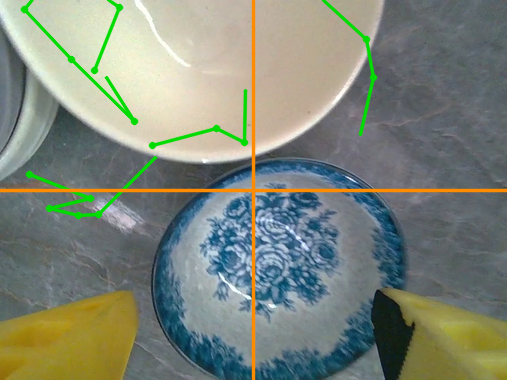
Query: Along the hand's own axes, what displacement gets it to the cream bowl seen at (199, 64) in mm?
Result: Left by 27 millimetres; up by 62 millimetres; forward by 90 millimetres
